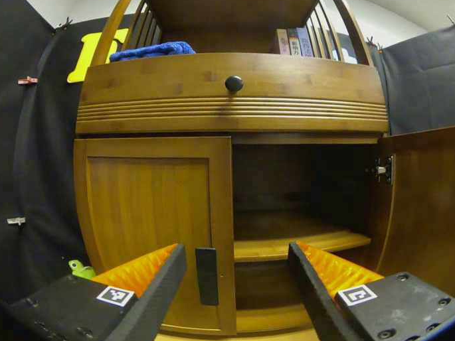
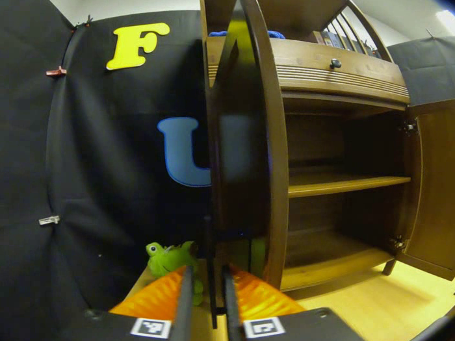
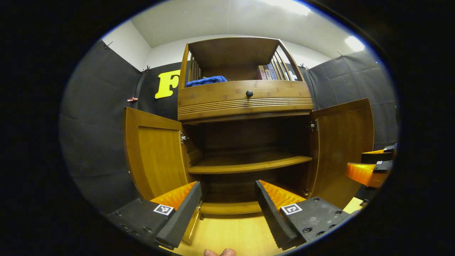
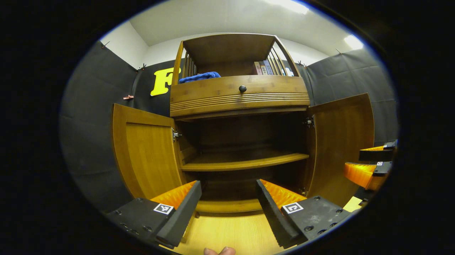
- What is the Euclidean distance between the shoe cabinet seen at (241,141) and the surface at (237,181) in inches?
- Approx. 13.4 inches.
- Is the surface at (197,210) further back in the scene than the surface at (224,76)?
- Nope.
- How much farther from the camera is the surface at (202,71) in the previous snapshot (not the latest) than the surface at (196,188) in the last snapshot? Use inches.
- 27.3 inches.
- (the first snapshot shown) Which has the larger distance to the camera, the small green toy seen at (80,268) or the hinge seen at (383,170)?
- The small green toy.
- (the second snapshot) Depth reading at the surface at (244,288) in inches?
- Approx. 3.7 inches.
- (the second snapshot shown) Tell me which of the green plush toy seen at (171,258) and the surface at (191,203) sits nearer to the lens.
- The green plush toy seen at (171,258).
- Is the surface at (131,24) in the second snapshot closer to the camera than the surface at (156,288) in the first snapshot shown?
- Nope.
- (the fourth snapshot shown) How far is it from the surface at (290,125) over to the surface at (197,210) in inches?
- Approx. 28.1 inches.
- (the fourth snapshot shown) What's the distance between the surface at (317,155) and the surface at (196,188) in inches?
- Approx. 16.5 inches.
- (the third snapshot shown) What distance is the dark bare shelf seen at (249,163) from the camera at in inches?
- Approx. 18.2 inches.
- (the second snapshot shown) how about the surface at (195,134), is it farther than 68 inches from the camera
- Nope.
